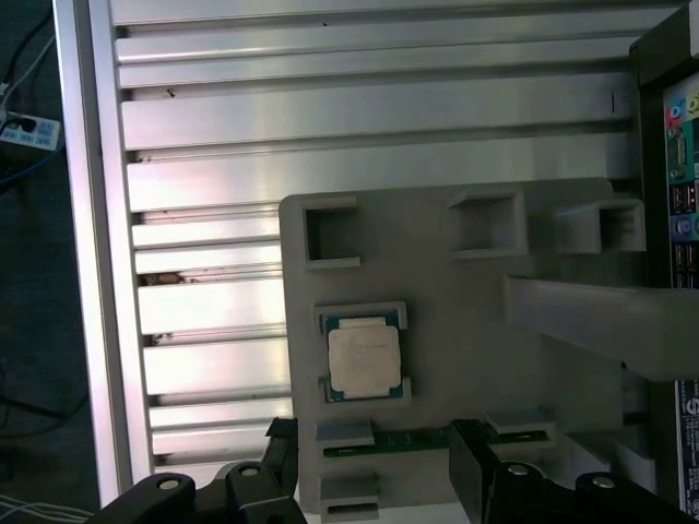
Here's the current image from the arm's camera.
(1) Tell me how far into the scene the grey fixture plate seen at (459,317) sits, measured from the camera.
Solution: The depth of the grey fixture plate seen at (459,317) is 27.8cm.
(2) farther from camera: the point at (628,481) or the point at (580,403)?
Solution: Depth comparison of the point at (628,481) and the point at (580,403): the farther is the point at (580,403).
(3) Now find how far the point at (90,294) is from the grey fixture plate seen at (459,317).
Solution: distance from the grey fixture plate seen at (459,317) to the point at (90,294) is roughly 23.7cm
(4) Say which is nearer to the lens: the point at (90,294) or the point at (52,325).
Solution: Comparing the point at (90,294) and the point at (52,325), the smaller distance from the camera belongs to the point at (90,294).
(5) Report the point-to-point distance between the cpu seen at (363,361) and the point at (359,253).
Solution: The estimated distance from the point at (359,253) to the cpu seen at (363,361) is 6.7cm.
